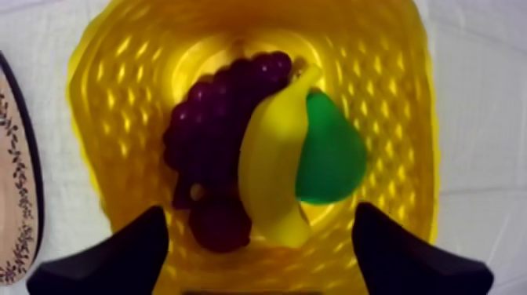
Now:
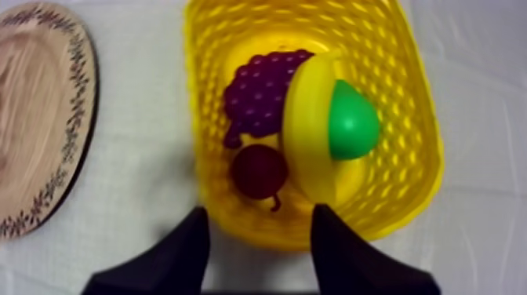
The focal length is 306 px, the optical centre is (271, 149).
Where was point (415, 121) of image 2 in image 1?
[412, 177]
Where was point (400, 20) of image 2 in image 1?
[413, 40]
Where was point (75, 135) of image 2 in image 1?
[25, 190]
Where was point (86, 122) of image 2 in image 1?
[30, 176]
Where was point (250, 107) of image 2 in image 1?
[198, 163]
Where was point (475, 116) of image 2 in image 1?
[488, 106]
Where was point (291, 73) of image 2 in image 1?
[247, 112]
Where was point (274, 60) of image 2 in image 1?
[222, 93]
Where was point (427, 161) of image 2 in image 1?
[417, 229]
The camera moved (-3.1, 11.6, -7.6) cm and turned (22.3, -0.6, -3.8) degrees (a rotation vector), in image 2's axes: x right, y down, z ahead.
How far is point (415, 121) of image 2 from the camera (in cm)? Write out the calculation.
Same point in image 1: (412, 177)
Lens distortion: too large to triangulate
Estimated depth ≈ 23.7 cm
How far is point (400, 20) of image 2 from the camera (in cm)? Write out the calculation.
Same point in image 1: (413, 40)
Lens distortion: too large to triangulate
Estimated depth ≈ 22.8 cm
